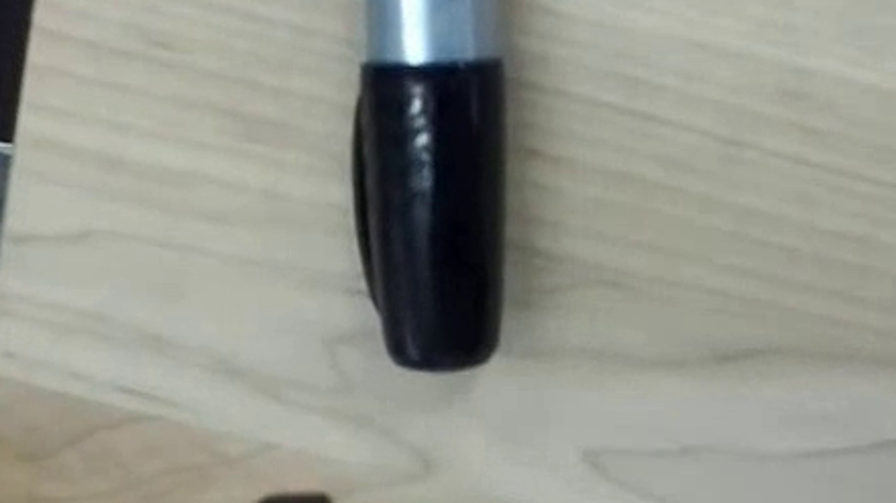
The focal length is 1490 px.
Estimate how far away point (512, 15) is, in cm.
24.7
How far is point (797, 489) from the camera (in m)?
0.27
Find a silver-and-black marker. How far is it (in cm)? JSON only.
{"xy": [428, 125], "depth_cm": 23.2}
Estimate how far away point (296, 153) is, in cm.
25.6
